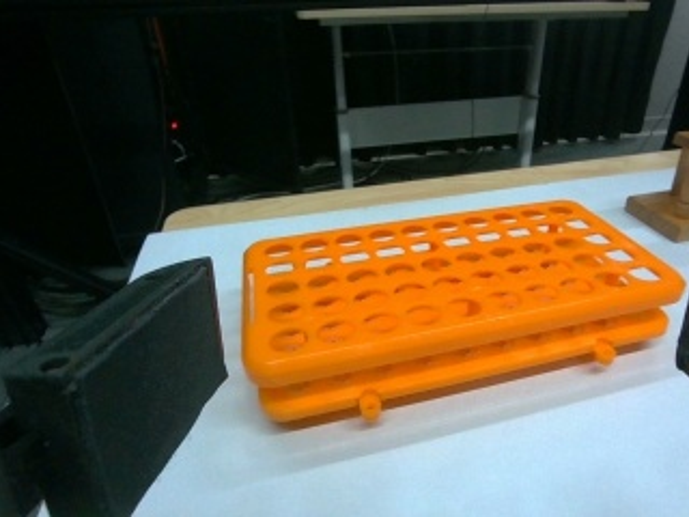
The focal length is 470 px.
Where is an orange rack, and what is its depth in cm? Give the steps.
Position in the image: (405, 306)
Edges: (243, 340), (680, 279)
Span in pixels = √((680 - 243)² + (340 - 279)²) = 441 px
Physical span ≈ 23.9 cm
Depth = focal length · physical span / span in pixels = 470 · 23.9 / 441 = 25.5 cm
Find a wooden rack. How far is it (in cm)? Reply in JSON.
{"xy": [666, 210], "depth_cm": 41.7}
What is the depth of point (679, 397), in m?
0.254
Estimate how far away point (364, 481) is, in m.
0.214
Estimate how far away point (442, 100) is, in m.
2.100
